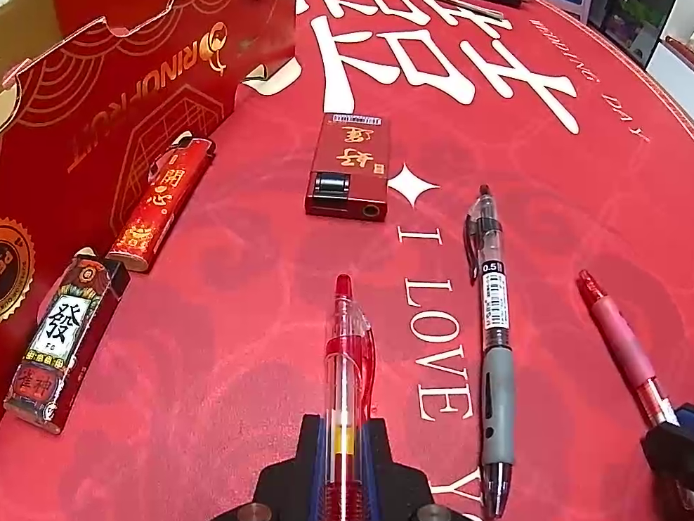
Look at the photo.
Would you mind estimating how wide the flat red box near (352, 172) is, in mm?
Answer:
33 mm.
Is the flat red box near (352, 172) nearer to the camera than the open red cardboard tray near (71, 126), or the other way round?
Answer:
The open red cardboard tray.
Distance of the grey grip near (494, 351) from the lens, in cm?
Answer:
13.9 cm.
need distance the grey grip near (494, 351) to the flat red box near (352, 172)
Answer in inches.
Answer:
3.7 in.
